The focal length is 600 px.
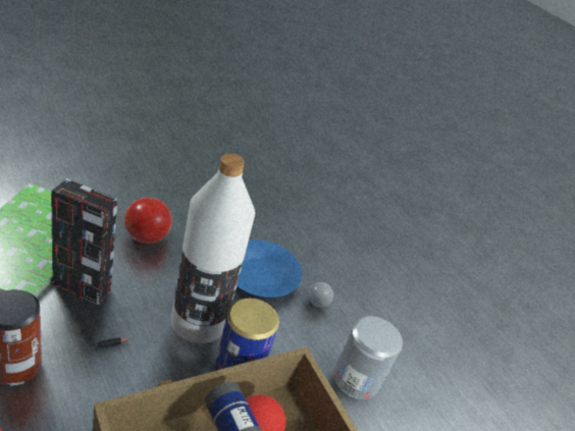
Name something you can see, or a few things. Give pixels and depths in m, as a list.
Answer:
- plate (268, 270): 1.063 m
- bottle (212, 253): 0.794 m

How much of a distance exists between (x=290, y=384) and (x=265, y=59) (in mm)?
1137

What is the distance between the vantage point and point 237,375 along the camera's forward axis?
2.626ft

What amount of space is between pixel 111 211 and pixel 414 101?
3.874ft

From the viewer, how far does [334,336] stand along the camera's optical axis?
3.227 ft

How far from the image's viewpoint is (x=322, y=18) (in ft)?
7.061

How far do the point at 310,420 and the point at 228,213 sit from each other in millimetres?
323

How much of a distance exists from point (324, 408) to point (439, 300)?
1.291 feet

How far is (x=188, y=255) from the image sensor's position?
818 millimetres

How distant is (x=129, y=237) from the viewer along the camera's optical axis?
3.448 feet

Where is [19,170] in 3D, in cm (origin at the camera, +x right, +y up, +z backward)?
(-50.9, 8.5, -112.3)

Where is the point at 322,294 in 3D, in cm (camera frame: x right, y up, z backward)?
(5.9, -13.3, -100.0)

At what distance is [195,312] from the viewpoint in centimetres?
86.7

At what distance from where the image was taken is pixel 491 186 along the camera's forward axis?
1.487m

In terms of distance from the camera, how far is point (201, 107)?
1463 millimetres
